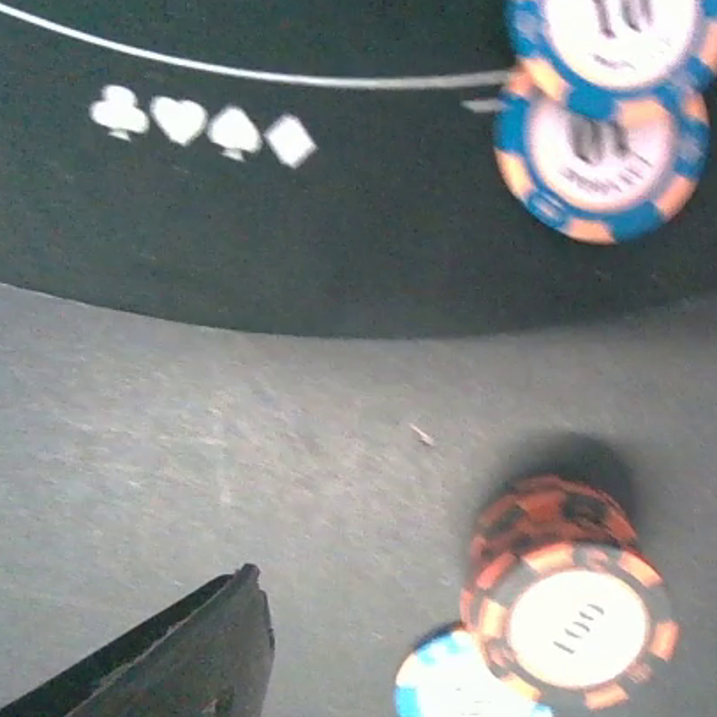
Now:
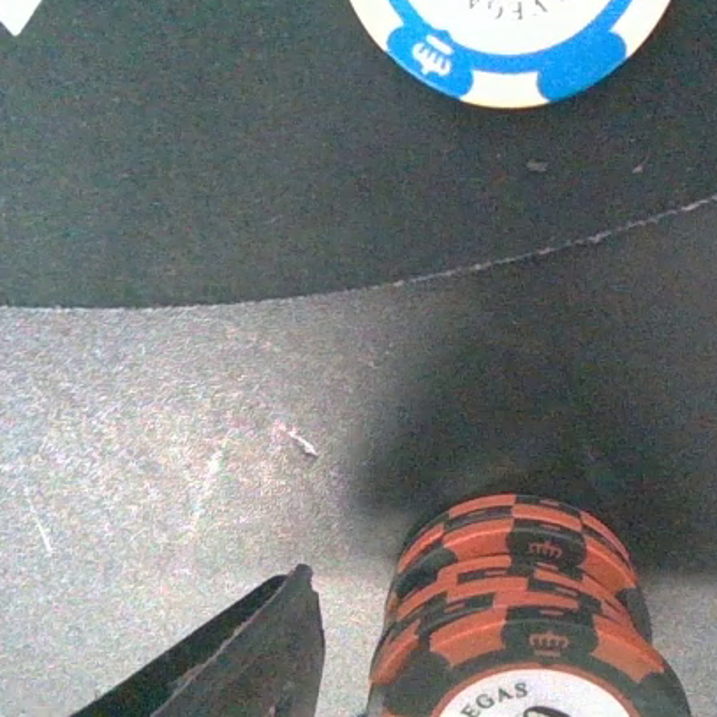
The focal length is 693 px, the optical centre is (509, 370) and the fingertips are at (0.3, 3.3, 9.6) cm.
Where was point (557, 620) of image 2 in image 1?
[601, 546]
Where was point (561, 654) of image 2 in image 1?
[603, 567]
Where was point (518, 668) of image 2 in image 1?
[576, 573]
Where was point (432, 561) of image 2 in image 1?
[511, 516]
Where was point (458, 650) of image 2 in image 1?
[542, 563]
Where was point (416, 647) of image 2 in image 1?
[512, 563]
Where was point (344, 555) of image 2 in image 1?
[439, 514]
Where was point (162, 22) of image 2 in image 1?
[384, 169]
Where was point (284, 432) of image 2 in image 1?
[411, 428]
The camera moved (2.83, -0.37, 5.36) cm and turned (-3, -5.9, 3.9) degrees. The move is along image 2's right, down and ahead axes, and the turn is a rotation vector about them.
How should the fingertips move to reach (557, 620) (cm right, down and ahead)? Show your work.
Same point in image 1: (601, 546)
Lens distortion: small
Without the rotation = (601, 546) rotated by (3, 5.9, -3.9) degrees = (684, 502)
Shift in x = 684 - 557 = 127 px
Pixels from centre = 684 - 509 = 175 px
Depth = (focal length * move right - pixels from centre * move ahead) / shift = (693 * 2.83 - 175 * 5.36) / 127 = (1961.19 - 938) / 127 = 1023.19 / 127 = 8.1 cm
Right of the camera = (x - centre x) * depth / focal length = (557 - 509) * 8.1 / 693 = 0.6 cm
Down from the camera = (y - centre y) * depth / focal length = (620 - 370) * 8.1 / 693 = 2.9 cm
Offset = (right, down, depth) - fingertips = (0.6, 2.9, 8.1) - (0.3, 3.3, 9.6) = (0.3, -0.4, -1.5) cm
Between the fingers? maybe
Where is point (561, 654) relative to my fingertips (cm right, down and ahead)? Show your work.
Same point in image 1: (603, 567)
Lens distortion: small
Without the rotation = (603, 567) rotated by (3, 5.9, -3.9) degrees = (687, 523)
Shift in y = 523 - 654 = -131 px
Pixels from centre = 523 - 370 = 153 px
Depth = (focal length * move down - pixels from centre * move ahead) / shift = (693 * (-0.37) - 153 * 5.36) / (-131) = (-256.41 - 820.08) / (-131) = -1076.49 / (-131) = 8.2 cm
Right of the camera = (x - centre x) * depth / focal length = (561 - 509) * 8.2 / 693 = 0.6 cm
Down from the camera = (y - centre y) * depth / focal length = (654 - 370) * 8.2 / 693 = 3.4 cm
Offset = (right, down, depth) - fingertips = (0.6, 3.4, 8.2) - (0.3, 3.3, 9.6) = (0.3, 0.1, -1.4) cm
Between the fingers? yes
